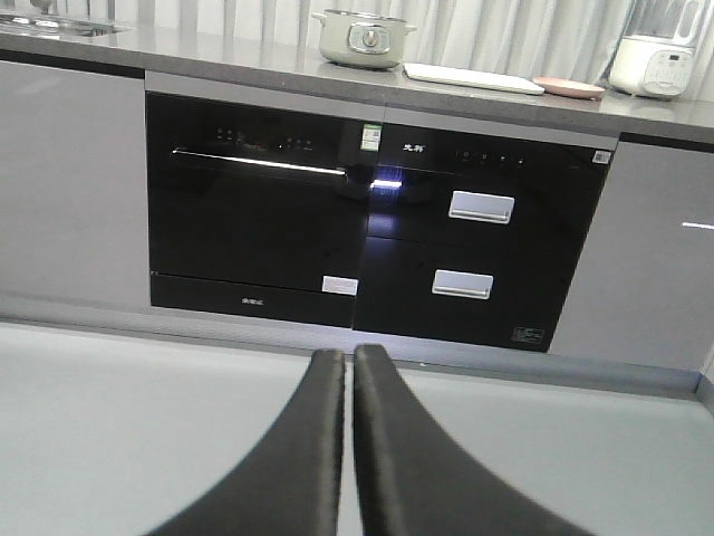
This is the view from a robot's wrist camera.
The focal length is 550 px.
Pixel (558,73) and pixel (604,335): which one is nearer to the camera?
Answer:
pixel (604,335)
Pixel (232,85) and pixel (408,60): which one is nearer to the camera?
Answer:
pixel (232,85)
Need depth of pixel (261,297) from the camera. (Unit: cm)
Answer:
159
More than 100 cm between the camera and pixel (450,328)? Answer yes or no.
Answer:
Yes
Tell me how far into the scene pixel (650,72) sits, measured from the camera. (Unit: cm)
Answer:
171
